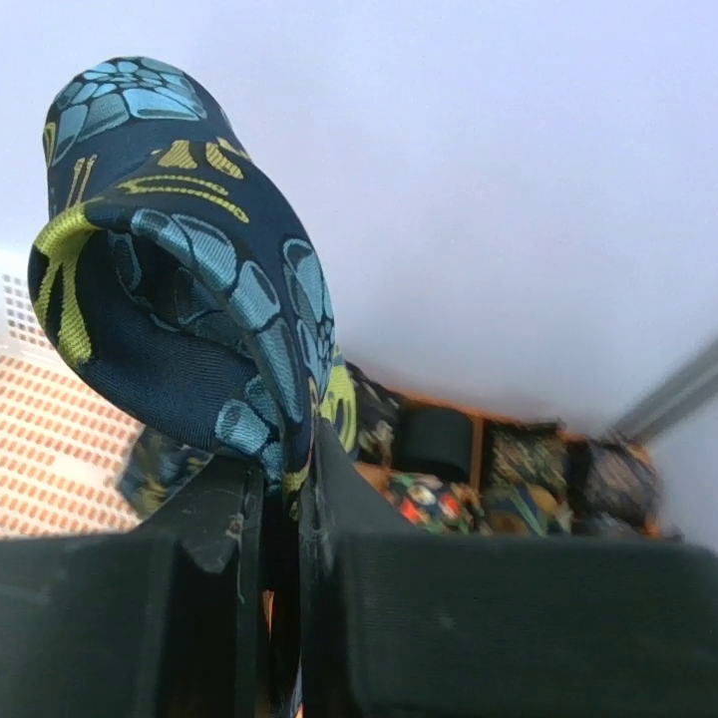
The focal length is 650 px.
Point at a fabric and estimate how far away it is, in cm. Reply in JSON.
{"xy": [159, 317], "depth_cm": 12.7}
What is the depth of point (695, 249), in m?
0.449
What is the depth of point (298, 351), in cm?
10.2
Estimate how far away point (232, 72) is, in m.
0.398
